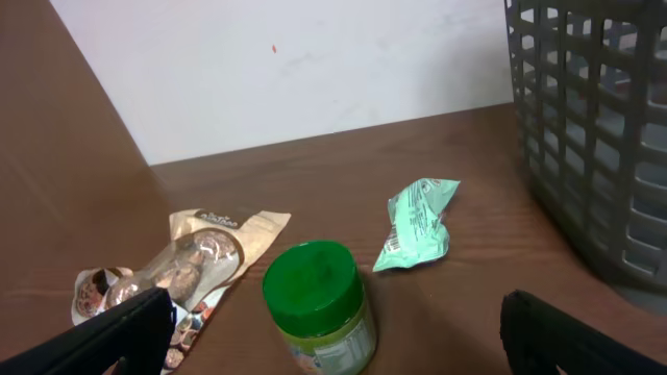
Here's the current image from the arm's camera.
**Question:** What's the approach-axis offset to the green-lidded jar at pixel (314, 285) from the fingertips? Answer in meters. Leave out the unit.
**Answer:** 0.099

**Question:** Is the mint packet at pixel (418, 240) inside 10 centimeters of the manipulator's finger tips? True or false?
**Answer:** false

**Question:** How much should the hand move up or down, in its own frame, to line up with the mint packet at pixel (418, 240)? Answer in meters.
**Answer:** 0.097 down

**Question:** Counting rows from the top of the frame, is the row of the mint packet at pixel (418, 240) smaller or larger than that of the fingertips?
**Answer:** smaller

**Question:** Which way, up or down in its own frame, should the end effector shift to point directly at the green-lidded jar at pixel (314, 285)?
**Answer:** down

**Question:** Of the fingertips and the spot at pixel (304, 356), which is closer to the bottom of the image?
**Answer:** the spot at pixel (304, 356)

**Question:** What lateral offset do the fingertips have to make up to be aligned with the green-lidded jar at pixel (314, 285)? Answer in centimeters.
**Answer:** 1.3 to the left

